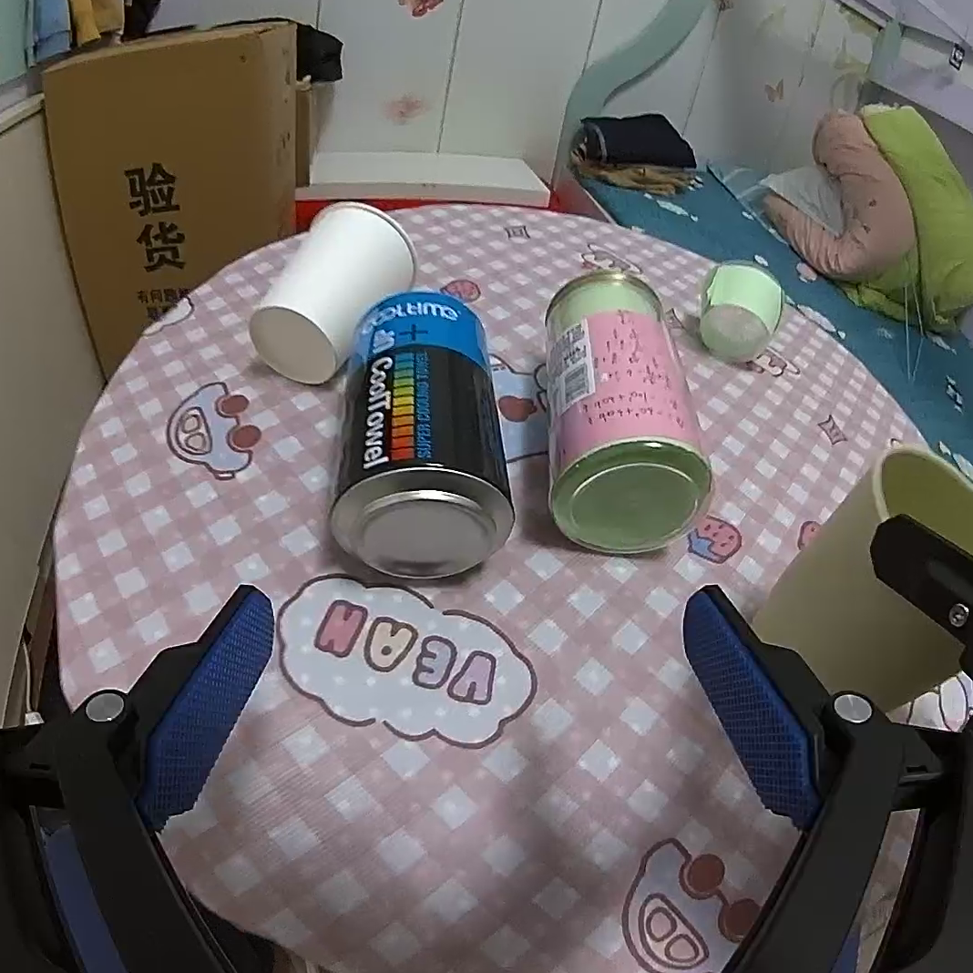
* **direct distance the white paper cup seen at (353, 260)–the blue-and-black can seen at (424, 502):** 16 centimetres.
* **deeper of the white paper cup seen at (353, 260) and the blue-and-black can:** The white paper cup.
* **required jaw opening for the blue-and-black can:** 6 centimetres.
